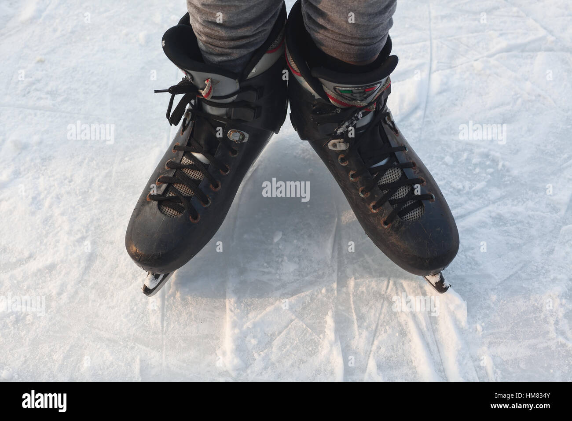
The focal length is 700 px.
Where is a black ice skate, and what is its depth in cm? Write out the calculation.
Location: (205, 151)
Opposite edges: (143, 291), (283, 9)
Apparent size = √((283 − 143)² + (291 − 9)²) = 315 px
True size ≈ 35.0 cm
Depth = focal length × true size ÷ apparent size = 700 × 35.0 ÷ 315 = 77.8 cm
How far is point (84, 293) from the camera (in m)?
0.798
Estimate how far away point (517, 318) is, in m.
0.772
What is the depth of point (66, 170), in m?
0.903
